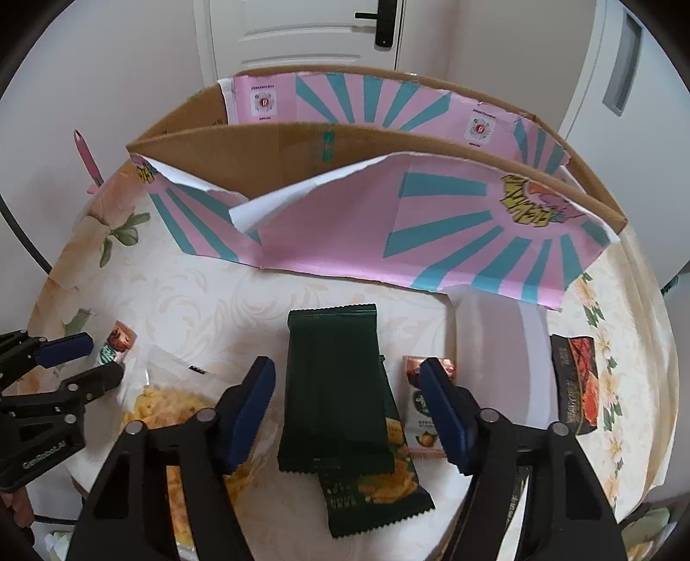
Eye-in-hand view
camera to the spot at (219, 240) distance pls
The depth is 16.2 cm.
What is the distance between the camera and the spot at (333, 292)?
Around 17.0 cm.
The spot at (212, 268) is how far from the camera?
Around 17.7 cm.
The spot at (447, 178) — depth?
Roughly 9.9 cm.
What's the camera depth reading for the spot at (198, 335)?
Looks like 14.9 cm.
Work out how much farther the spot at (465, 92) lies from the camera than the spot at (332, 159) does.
Roughly 7.4 cm.
